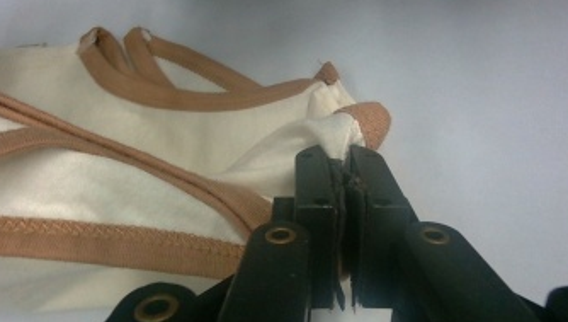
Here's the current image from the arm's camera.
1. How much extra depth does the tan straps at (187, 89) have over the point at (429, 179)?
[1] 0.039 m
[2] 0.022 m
[1] 0.039 m
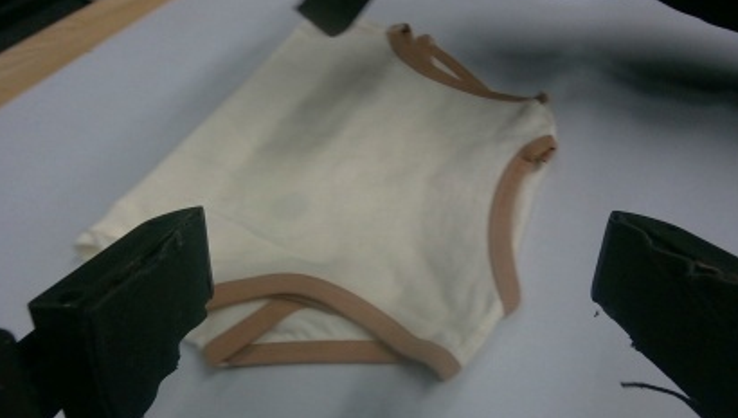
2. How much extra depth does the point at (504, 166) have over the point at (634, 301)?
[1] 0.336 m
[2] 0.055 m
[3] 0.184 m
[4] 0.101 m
[3] 0.184 m
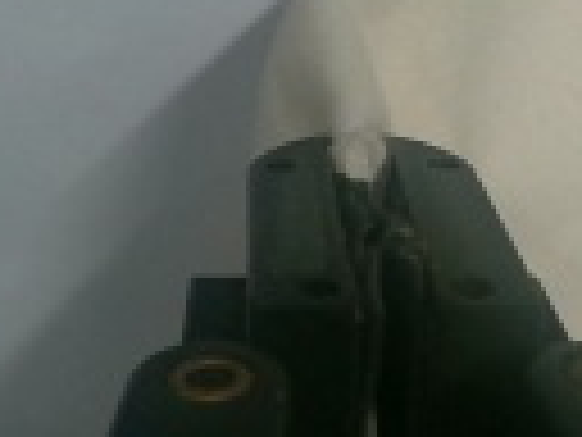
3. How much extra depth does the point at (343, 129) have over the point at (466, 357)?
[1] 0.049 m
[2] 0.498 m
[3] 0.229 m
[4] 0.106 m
[1] 0.049 m
